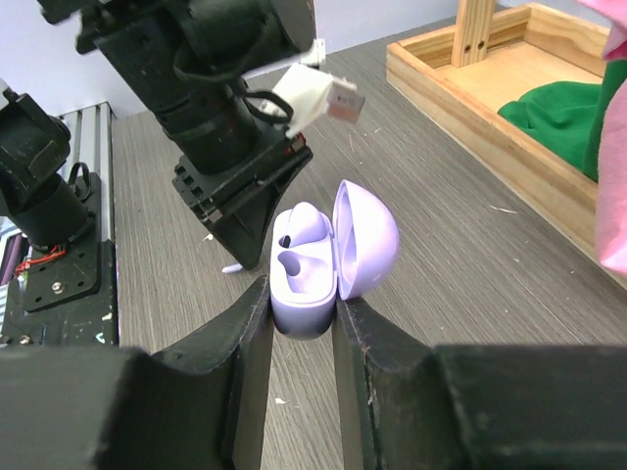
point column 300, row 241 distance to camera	13 centimetres
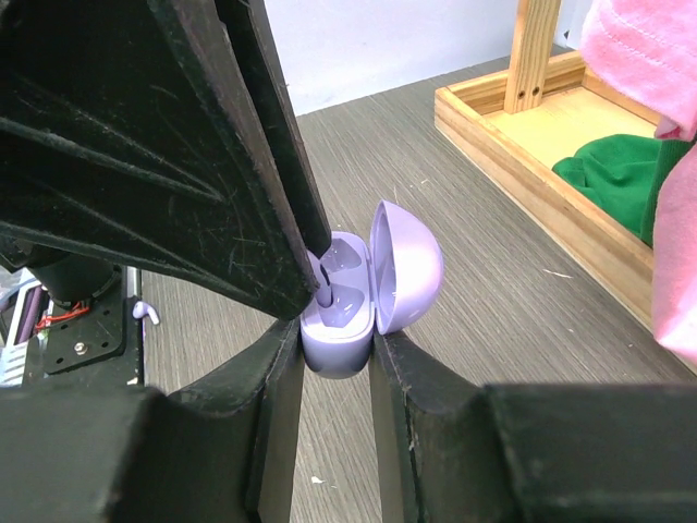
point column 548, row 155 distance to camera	50 centimetres
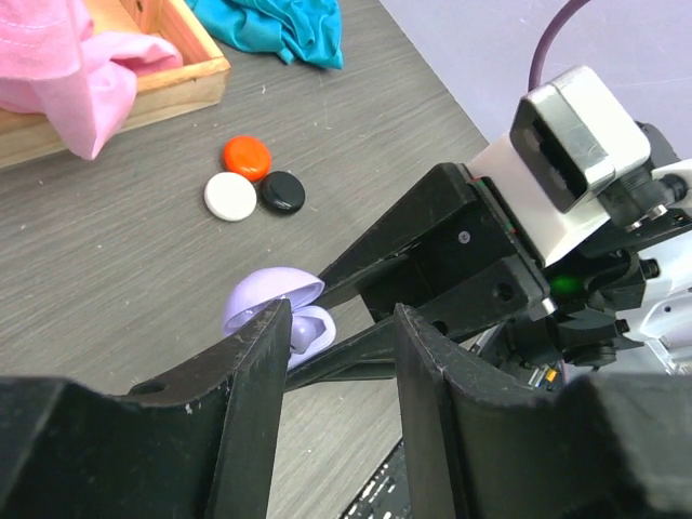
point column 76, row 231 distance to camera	34 centimetres
